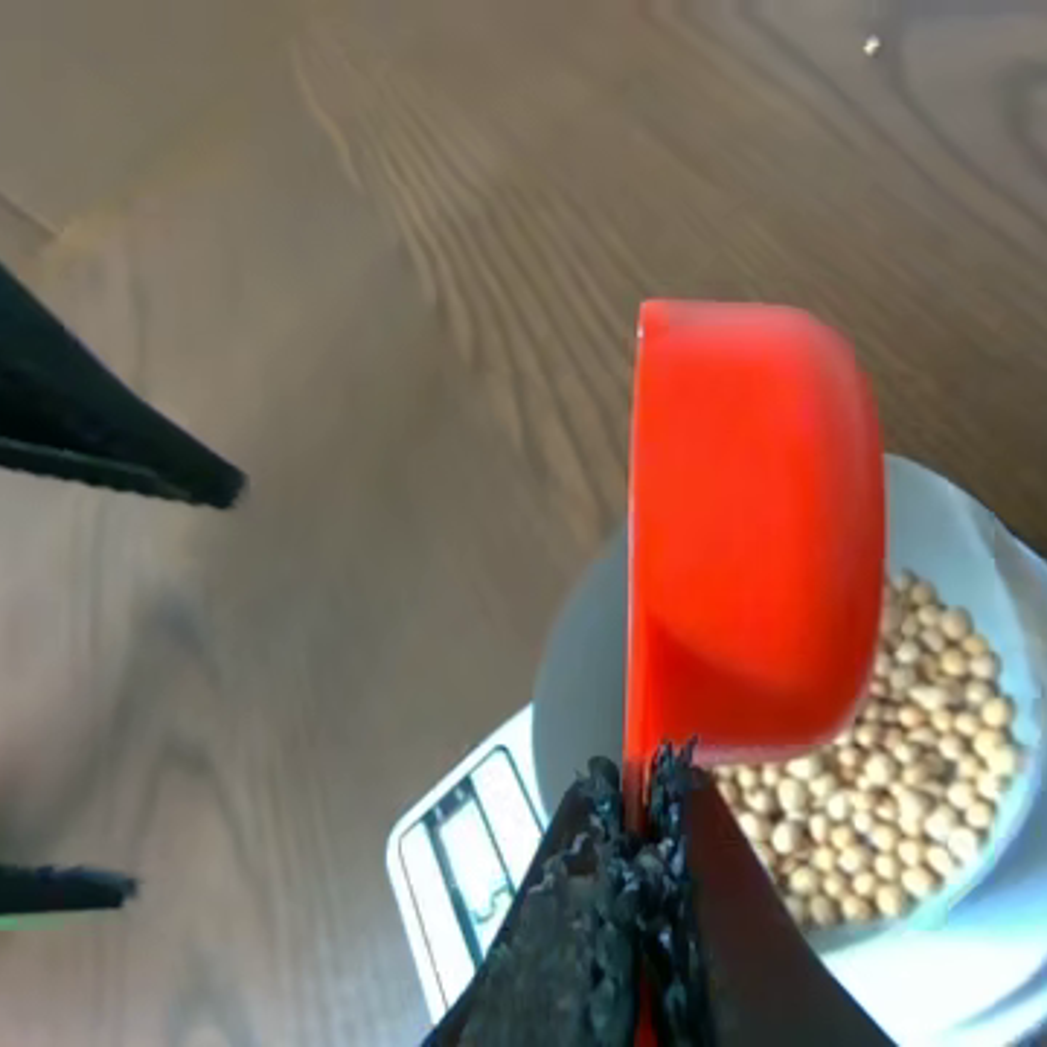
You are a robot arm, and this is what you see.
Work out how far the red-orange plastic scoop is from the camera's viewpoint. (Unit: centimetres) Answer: The red-orange plastic scoop sits about 10.9 centimetres away.
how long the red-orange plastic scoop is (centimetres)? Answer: close to 5.7 centimetres
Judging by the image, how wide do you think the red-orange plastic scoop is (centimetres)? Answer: I'd say 3.0 centimetres.
